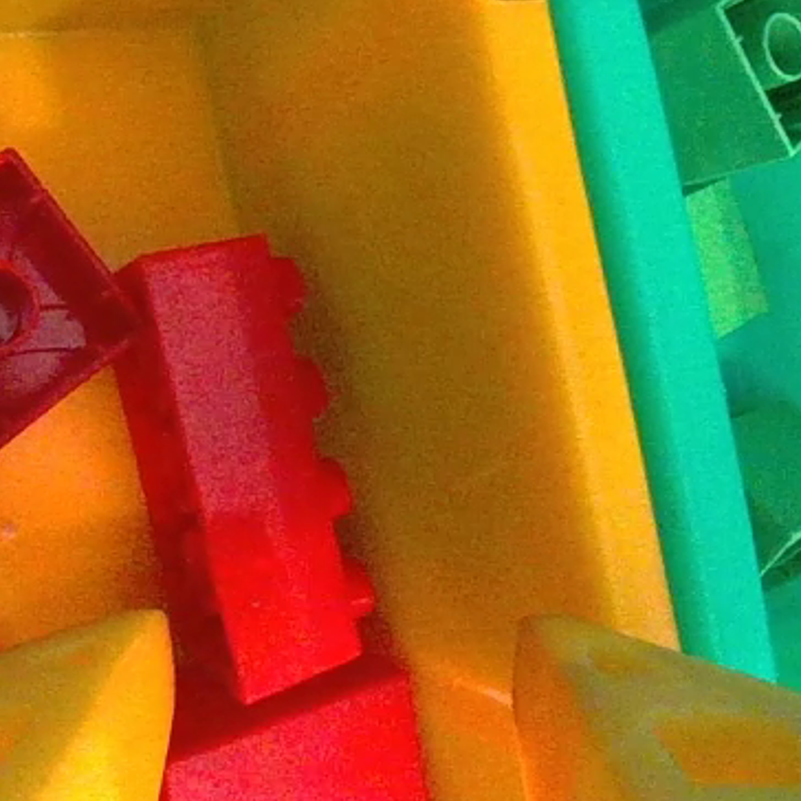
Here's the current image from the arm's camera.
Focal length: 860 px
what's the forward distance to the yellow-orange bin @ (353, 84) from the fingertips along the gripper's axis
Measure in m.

roughly 0.045 m

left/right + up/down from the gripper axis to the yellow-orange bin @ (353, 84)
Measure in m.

0.001 m to the right, 0.053 m up

